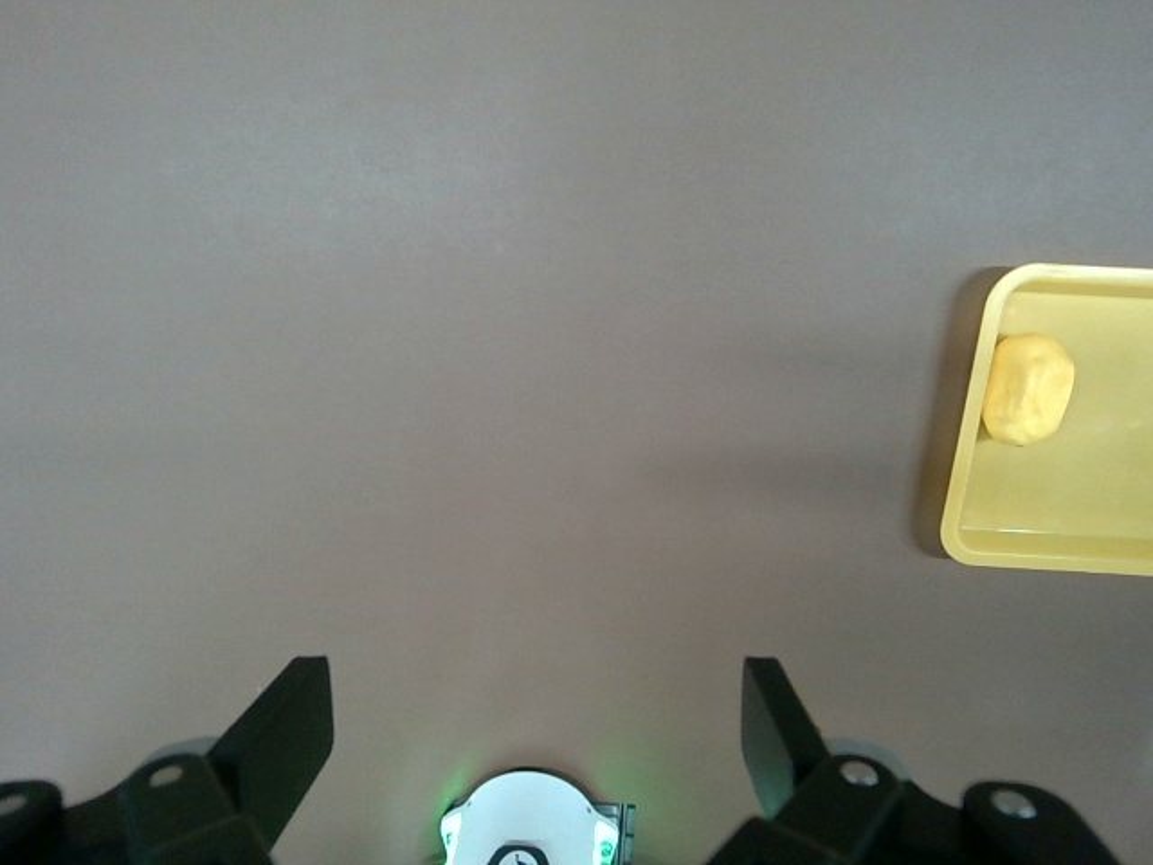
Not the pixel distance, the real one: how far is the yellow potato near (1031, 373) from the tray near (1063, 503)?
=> Straight line: 5.7 inches.
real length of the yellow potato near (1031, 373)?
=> About 3.5 inches, I think.
